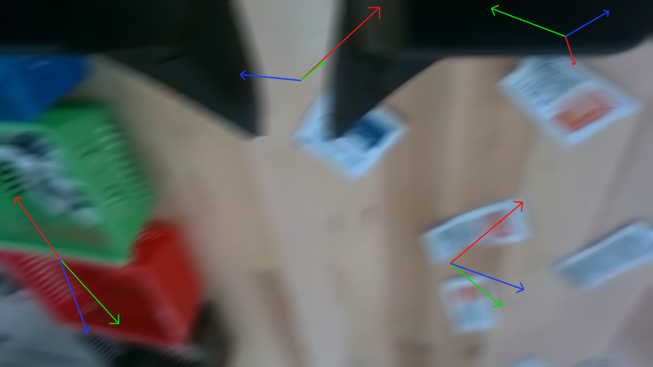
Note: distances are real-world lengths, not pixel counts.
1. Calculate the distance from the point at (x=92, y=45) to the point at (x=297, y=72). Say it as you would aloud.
one hundred fifty-six millimetres
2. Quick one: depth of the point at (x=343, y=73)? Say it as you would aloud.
seventy-two millimetres
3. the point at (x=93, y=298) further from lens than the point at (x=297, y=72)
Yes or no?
yes
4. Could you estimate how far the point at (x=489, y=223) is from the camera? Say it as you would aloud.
two hundred fifteen millimetres
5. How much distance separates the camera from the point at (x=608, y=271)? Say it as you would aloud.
two hundred sixteen millimetres
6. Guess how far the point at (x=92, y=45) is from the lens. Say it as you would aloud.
thirty-nine millimetres
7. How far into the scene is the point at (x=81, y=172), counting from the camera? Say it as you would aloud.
one hundred ninety-seven millimetres
